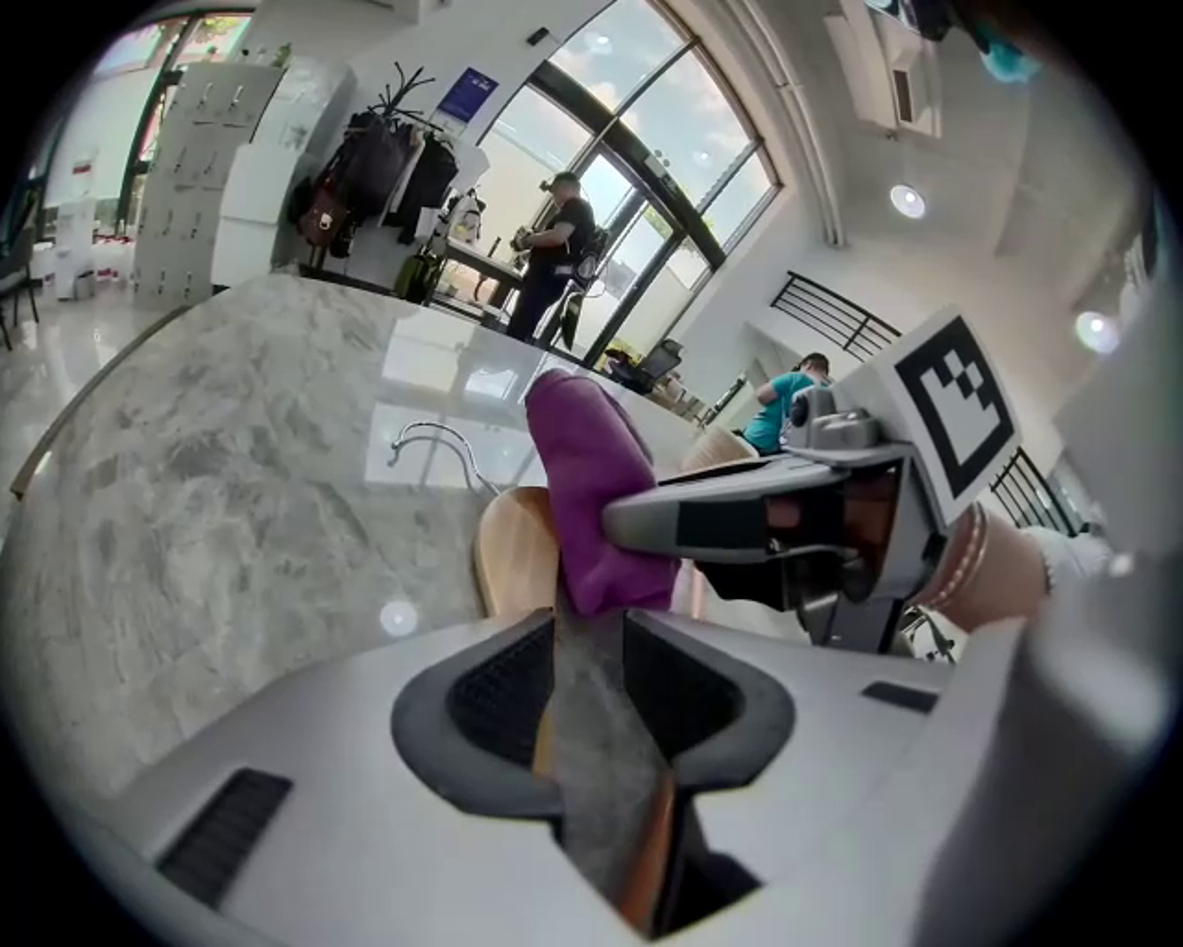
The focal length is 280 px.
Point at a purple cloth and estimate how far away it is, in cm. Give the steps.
Pixel: (588, 444)
Opposite edges: (550, 503), (655, 478)
Size in the image = √((655 - 550)² + (503 - 478)²) = 108 px
Actual size ≈ 5.6 cm
Depth = focal length · actual size / size in the image = 280 · 5.6 / 108 = 14.5 cm
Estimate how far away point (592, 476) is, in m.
0.14
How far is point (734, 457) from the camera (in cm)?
34.9
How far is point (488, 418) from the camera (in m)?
0.23
